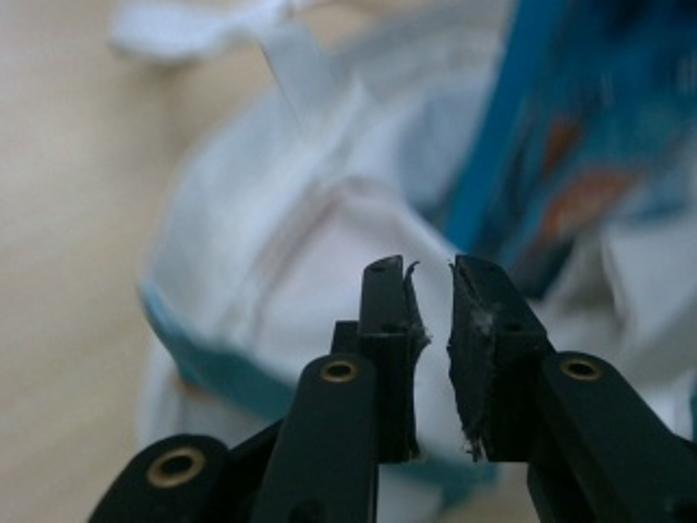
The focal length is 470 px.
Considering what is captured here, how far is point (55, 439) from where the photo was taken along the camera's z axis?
0.515 feet

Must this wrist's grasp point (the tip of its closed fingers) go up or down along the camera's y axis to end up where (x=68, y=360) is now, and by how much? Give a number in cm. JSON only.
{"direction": "down", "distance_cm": 2.7}

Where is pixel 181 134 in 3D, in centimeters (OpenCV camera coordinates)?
(-8.3, -6.4, 24.5)

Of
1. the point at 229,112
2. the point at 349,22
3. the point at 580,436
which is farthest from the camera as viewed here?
the point at 349,22

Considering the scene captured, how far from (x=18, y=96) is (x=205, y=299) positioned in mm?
164

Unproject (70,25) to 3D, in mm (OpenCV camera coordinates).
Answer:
(-163, -140, 295)

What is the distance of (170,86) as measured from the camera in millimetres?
266

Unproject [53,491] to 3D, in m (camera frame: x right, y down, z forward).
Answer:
(-0.087, 0.068, 0.148)

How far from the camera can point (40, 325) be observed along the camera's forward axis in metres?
0.180

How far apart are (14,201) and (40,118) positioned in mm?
56

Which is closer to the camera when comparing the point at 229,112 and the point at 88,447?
the point at 88,447

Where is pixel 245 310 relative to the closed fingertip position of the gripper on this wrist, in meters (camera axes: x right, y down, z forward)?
(-0.059, 0.011, 0.072)

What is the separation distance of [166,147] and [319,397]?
0.677 ft

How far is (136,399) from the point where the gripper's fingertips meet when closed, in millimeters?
112

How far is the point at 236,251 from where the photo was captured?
20.1cm

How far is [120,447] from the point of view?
0.155 metres

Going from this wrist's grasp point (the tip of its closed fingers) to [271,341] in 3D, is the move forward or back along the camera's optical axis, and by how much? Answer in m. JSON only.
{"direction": "forward", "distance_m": 0.064}

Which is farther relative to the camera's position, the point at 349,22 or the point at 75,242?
the point at 349,22

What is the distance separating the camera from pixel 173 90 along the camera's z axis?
0.265 metres

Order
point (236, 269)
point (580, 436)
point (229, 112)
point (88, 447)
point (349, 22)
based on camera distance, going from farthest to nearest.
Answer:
point (349, 22)
point (229, 112)
point (236, 269)
point (88, 447)
point (580, 436)

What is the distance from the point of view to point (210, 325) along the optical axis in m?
0.179

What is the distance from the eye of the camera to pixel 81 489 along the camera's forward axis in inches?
5.84

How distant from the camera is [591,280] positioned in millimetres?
182

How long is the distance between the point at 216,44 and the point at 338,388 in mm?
281

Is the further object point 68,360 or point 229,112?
point 229,112
